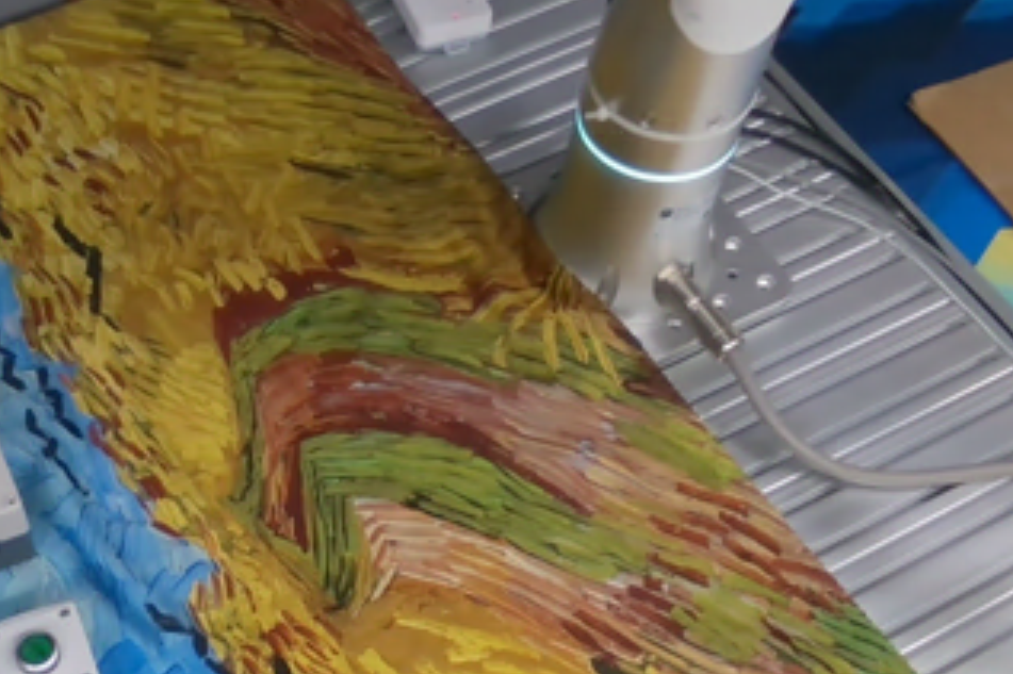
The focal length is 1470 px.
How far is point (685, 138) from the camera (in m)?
1.06
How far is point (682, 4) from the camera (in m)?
0.96
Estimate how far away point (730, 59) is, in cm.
100.1
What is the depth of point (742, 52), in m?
1.00
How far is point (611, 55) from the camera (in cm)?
104.8
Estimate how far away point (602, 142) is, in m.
1.10
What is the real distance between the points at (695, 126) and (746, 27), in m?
0.09
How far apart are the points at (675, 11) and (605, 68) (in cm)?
9.5
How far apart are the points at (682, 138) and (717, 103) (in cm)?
3.7
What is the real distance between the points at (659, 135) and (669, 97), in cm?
3.7
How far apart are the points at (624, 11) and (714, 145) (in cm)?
12.5
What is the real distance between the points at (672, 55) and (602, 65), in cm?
7.2
